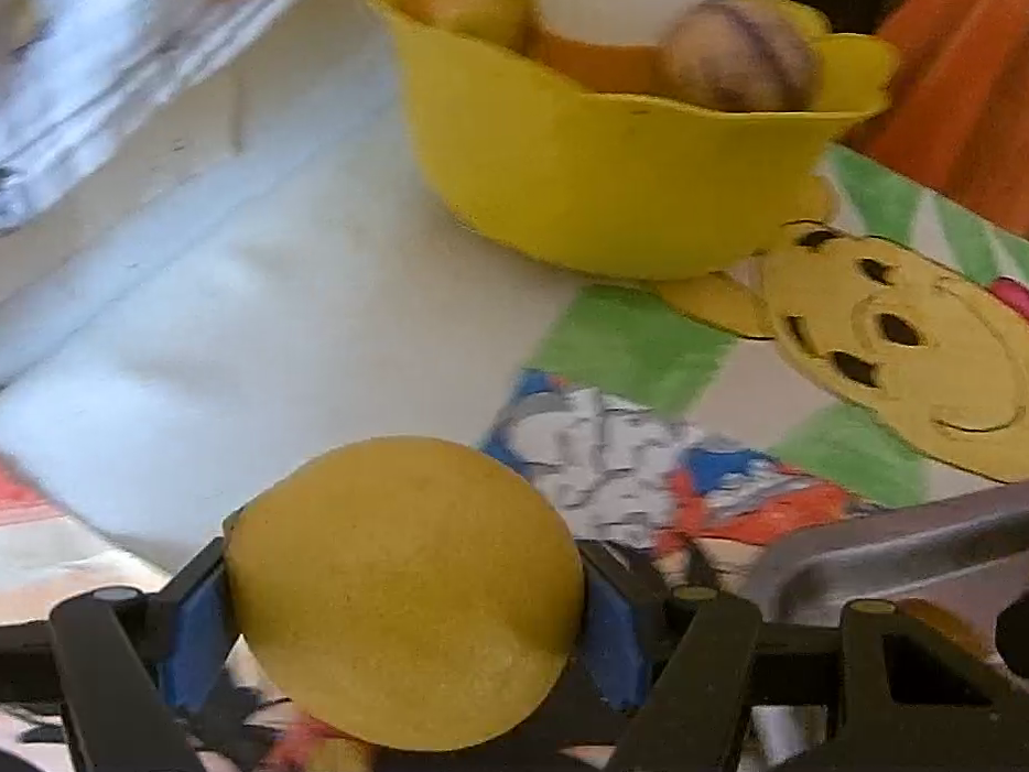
Edge to edge, the yellow fruit at (407, 586) spans 5.2 cm.
The yellow fruit at (407, 586) appears at a camera distance of 11.3 cm.
